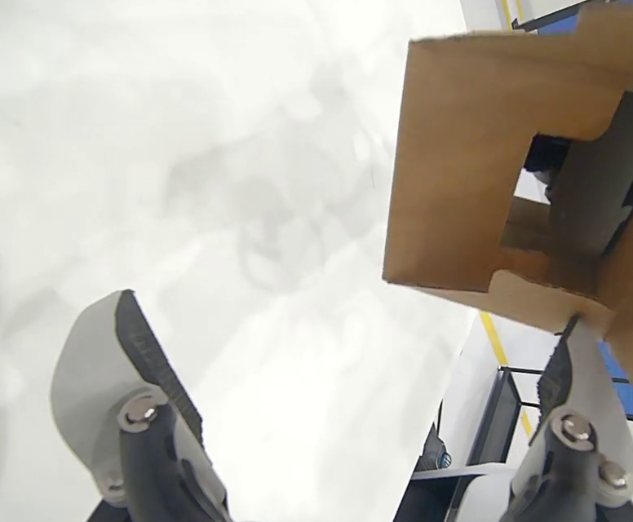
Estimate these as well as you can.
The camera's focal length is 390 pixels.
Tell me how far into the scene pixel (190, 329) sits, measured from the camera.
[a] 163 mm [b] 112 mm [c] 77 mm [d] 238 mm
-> d
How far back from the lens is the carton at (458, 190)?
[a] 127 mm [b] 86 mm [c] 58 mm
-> a
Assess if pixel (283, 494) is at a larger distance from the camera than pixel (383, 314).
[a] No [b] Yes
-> a
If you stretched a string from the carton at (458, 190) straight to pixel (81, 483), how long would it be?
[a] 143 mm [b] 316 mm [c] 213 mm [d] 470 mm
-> c
